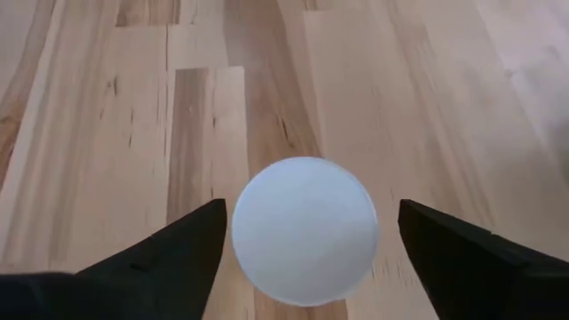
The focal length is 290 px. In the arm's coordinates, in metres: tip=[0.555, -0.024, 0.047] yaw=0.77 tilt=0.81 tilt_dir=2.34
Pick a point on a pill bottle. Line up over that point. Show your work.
Pill bottle: at (305, 231)
Spot straight below the gripper: (318, 208)
Gap right in the picture ≈ -0.006 m
Gap up in the picture ≈ -0.012 m
Picture right, in the arm's axes = (cos(yaw), sin(yaw)) = (cos(0.77), sin(0.77)) = (0.718, 0.696)
Picture up, in the arm's axes = (-sin(yaw), cos(yaw)) = (-0.696, 0.718)
Move = gap right · picture right + gap up · picture up = -0.006 · (0.718, 0.696) + (-0.012) · (-0.696, 0.718) = (0.004, -0.013) m
New position = tip + move = (0.555, -0.024) + (0.004, -0.013) = (0.559, -0.037) m
Length of the move = √(0.004² + (-0.013)²) = 0.014 m
Lined up to begin with (within 0.02 m)? 0.014 < 0.02, so yes
